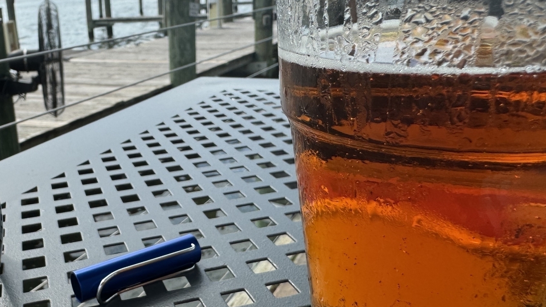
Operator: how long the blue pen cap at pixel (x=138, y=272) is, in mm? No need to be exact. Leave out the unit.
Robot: 56
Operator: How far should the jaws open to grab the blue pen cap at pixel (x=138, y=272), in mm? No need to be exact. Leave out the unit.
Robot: 14
